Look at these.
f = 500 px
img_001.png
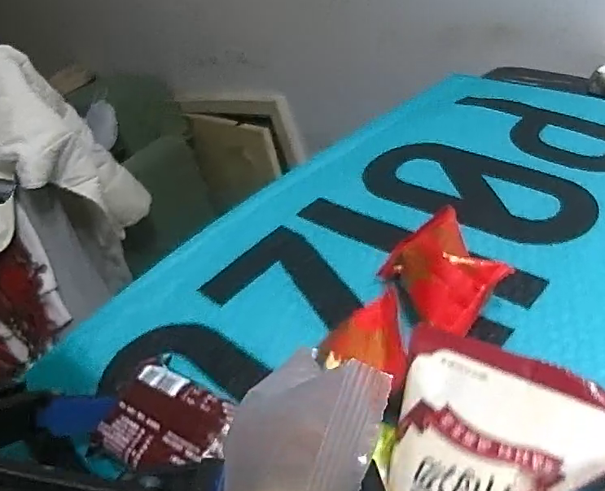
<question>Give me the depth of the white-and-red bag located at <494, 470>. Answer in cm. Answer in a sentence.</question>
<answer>Measured from the camera, the white-and-red bag located at <494, 470> is 11.6 cm away.</answer>
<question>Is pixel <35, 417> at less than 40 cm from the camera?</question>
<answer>Yep</answer>
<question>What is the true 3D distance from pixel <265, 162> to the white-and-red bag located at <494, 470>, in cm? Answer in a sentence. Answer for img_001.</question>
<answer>The actual distance between pixel <265, 162> and the white-and-red bag located at <494, 470> is close to 91.5 cm.</answer>
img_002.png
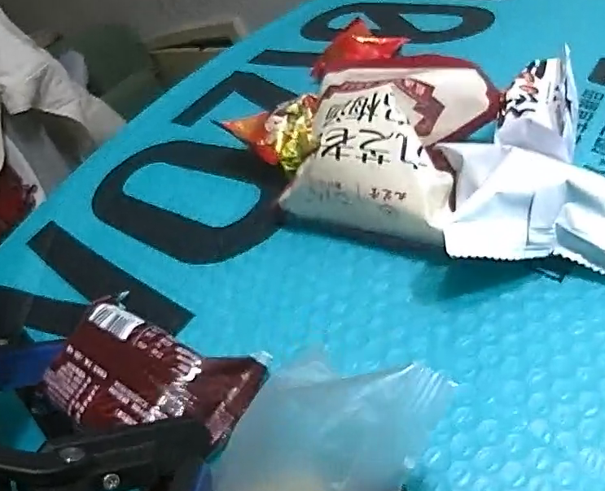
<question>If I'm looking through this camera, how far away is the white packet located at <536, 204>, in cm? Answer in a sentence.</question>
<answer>The estimated depth of the white packet located at <536, 204> from the camera is 14.5 cm.</answer>
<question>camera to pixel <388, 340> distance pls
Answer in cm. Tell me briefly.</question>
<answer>The camera sees pixel <388, 340> at a depth of 16.7 cm.</answer>
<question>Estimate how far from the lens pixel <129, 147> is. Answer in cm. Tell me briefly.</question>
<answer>Along the camera's viewing axis, pixel <129, 147> is 36.0 cm out.</answer>
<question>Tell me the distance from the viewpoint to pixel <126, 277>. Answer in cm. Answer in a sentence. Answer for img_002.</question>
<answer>As far as I can tell, pixel <126, 277> is 24.9 cm from the camera.</answer>
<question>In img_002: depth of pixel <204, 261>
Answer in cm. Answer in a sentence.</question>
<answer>Relative to the camera, pixel <204, 261> sits at a depth of 23.3 cm.</answer>
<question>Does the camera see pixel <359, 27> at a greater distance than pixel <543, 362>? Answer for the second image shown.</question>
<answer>Yep</answer>
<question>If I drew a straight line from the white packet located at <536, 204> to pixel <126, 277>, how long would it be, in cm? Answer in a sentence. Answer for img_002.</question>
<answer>From the white packet located at <536, 204> to pixel <126, 277> it is 19.6 cm.</answer>
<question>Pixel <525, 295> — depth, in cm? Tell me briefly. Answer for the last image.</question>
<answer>The z-distance from the camera to pixel <525, 295> is 16.0 cm.</answer>
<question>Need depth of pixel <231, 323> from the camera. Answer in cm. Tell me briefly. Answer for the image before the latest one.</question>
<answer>Pixel <231, 323> sits 27.6 cm from the camera.</answer>
